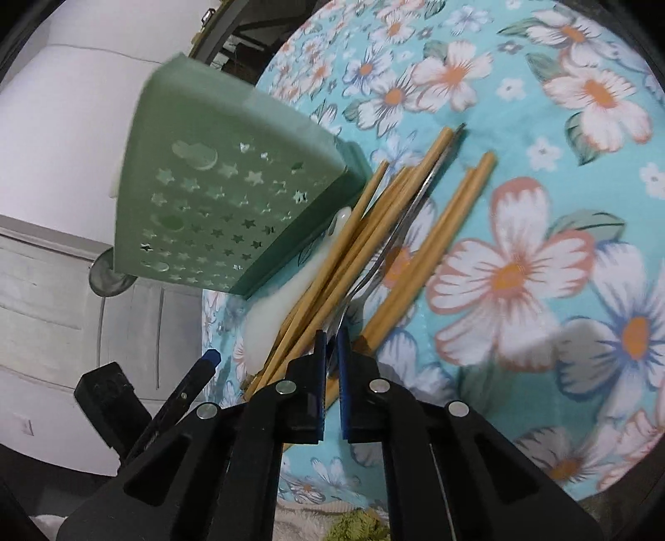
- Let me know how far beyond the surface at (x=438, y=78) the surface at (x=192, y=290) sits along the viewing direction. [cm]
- by 141.4 centimeters
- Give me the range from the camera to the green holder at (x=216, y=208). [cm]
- Roughly 14.3 centimeters.
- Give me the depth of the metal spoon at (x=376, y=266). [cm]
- Around 13.6 centimeters.
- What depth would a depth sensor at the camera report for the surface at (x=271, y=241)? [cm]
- Depth: 18.5 centimeters.
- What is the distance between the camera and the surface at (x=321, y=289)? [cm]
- Estimated at 15.1 centimeters.
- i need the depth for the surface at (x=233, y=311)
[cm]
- Roughly 26.8 centimeters from the viewpoint.
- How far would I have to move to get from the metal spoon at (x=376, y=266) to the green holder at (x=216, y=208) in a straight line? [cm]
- roughly 10.2 centimeters
